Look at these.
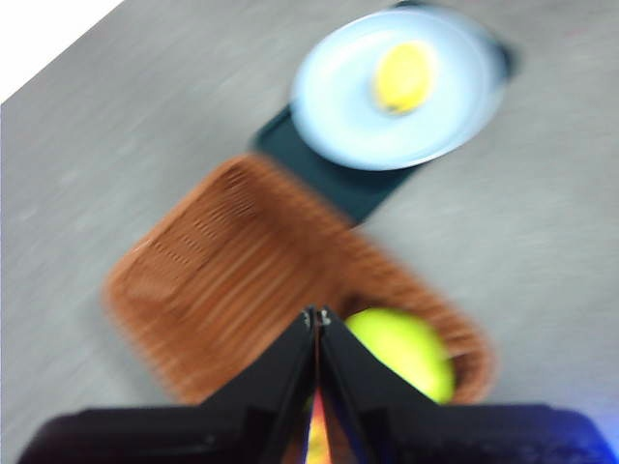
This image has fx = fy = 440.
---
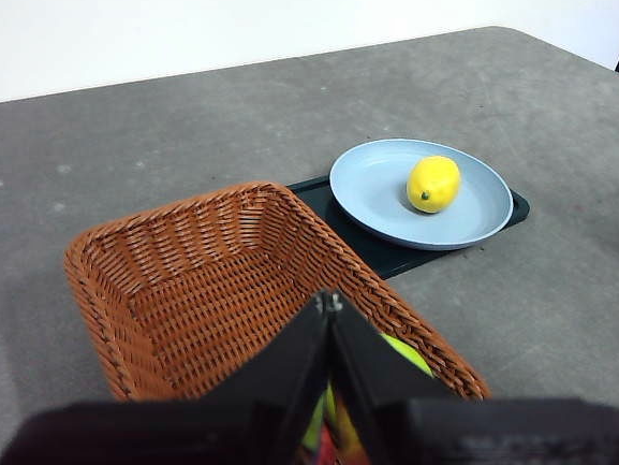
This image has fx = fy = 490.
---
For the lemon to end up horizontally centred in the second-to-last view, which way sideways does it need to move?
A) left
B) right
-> A
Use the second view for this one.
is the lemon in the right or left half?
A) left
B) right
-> B
